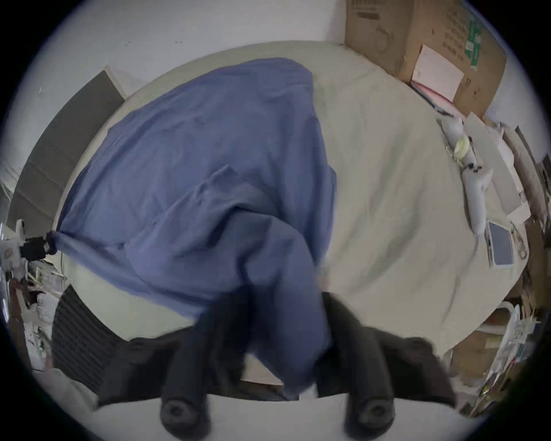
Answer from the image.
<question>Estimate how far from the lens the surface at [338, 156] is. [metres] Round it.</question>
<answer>0.15 m</answer>
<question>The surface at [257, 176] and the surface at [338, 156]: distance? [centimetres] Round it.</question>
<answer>8 cm</answer>
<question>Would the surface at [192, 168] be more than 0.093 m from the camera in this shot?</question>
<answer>yes</answer>
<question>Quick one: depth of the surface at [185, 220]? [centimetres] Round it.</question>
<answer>14 cm</answer>
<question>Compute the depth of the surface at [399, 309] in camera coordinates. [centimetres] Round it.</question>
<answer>10 cm</answer>
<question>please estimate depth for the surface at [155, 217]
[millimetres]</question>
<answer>144 mm</answer>
